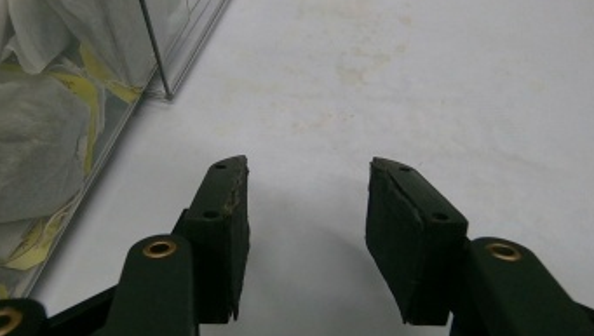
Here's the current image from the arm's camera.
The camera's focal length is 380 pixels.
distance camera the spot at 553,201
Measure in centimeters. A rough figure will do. The spot at 553,201 sits about 13cm away.
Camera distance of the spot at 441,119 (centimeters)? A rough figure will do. Roughly 15cm from the viewpoint.
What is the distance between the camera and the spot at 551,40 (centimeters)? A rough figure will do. It's about 18cm away.
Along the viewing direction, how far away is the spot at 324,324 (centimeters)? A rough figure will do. Depth: 10cm.
